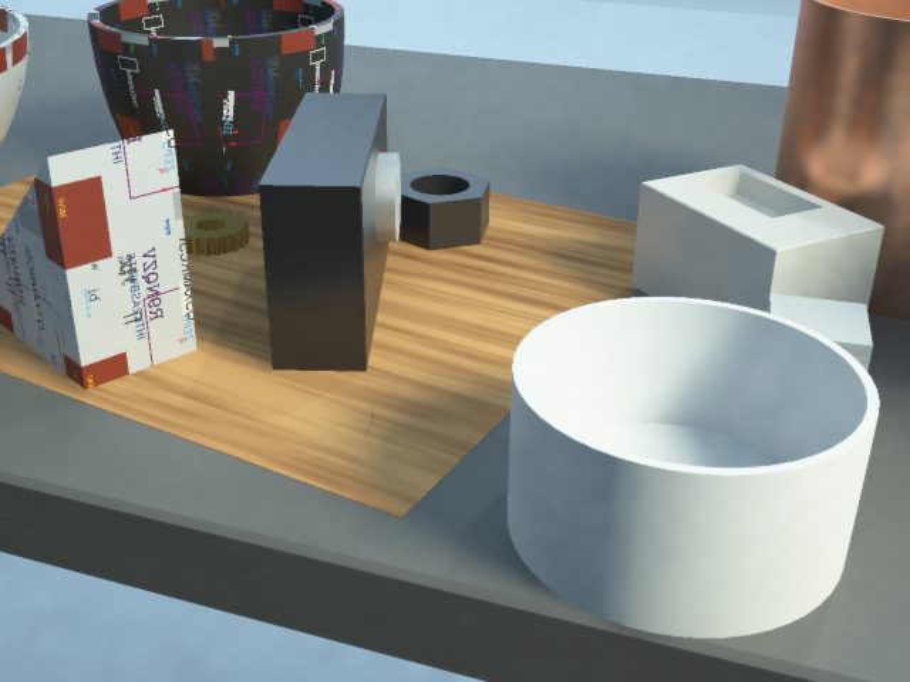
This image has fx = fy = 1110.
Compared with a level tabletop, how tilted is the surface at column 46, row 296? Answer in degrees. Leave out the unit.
90
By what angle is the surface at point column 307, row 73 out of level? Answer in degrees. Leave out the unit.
86
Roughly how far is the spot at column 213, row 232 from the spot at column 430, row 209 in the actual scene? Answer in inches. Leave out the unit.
3
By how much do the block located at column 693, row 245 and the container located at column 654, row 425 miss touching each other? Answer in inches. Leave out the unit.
2
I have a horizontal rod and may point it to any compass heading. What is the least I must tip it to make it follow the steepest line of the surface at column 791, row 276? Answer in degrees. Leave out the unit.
90
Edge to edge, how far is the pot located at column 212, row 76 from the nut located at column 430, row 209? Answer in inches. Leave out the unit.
2
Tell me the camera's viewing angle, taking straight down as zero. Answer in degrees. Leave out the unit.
62
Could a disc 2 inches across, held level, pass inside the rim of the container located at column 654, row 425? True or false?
True
